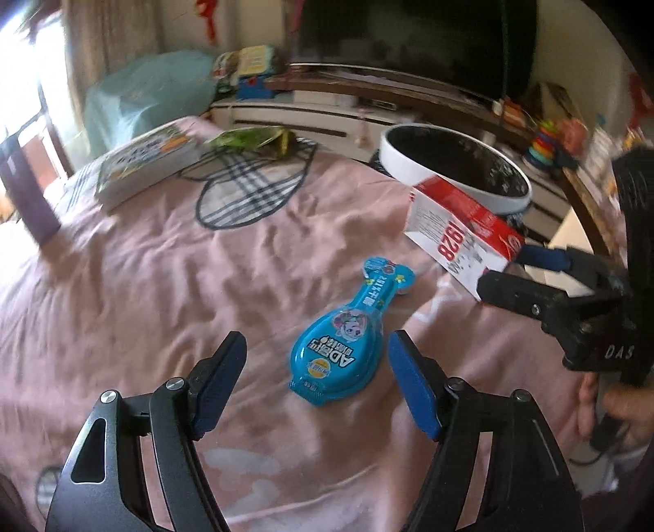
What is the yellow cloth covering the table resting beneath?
The cloth covering the table is pink rather than yellow, and a blue packet and a red-and-white box are among the items on it.
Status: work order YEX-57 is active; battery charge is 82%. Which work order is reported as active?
YEX-57
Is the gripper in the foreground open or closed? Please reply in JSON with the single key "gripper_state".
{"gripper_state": "open"}
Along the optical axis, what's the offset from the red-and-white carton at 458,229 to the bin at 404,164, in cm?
roughly 8.2 cm
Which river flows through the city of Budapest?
The Danube
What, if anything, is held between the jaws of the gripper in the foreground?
Nothing
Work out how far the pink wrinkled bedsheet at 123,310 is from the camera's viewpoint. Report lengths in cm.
roughly 15.3 cm
